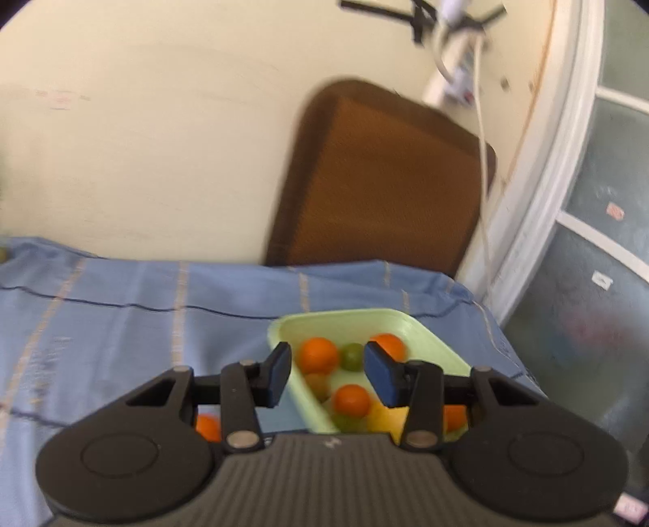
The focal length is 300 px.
[request] Given point column 261, row 187 and the pale green bowl @ column 357, row 314, return the one closer to the camera.
[reply] the pale green bowl @ column 357, row 314
[request] Which is nearest the camera out of point column 416, row 426 and point column 148, row 144?
[reply] point column 416, row 426
[request] Which would the camera see as farther away: point column 303, row 219 or point column 222, row 166?
[reply] point column 303, row 219
[request] How far away does point column 327, row 119 sit from the point where this was shot (inches)?
[reply] 13.2in
[request] Estimate how far point column 303, row 219 lies from the pale green bowl @ column 357, row 314 in the physical scene. I need it in inches.
[reply] 6.4in
[request] How far does point column 353, row 358 lie from the point of view of this shot (inches)?
[reply] 11.6in
[request] Between point column 148, row 144 and point column 327, row 119, what's the distance (inches)?
[reply] 8.9in
